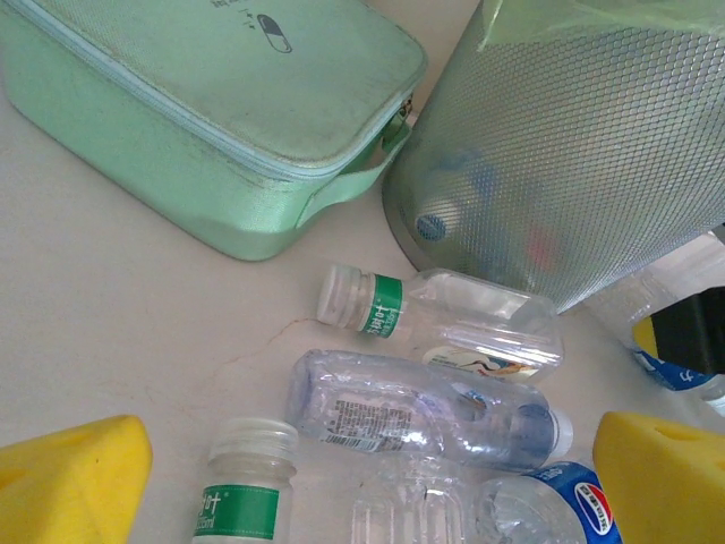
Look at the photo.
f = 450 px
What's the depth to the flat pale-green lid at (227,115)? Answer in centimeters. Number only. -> 24.0
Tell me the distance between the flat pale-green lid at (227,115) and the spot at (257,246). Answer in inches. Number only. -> 3.3
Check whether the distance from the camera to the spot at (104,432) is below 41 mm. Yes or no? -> No
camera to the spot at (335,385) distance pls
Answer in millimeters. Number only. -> 223
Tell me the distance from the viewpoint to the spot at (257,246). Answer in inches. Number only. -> 11.4
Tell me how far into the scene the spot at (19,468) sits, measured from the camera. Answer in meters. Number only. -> 0.070
